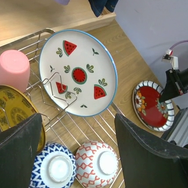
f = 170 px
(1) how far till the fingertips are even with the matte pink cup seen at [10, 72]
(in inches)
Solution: Estimated 5.8 in.
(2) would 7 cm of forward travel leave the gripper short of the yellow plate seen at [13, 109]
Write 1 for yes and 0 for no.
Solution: 1
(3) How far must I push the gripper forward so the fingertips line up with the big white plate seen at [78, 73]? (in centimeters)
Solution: 21.5 cm in the pointing direction.
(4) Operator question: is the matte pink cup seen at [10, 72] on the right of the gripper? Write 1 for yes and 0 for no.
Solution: 0
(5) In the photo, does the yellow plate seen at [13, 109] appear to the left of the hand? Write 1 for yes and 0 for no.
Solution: 1
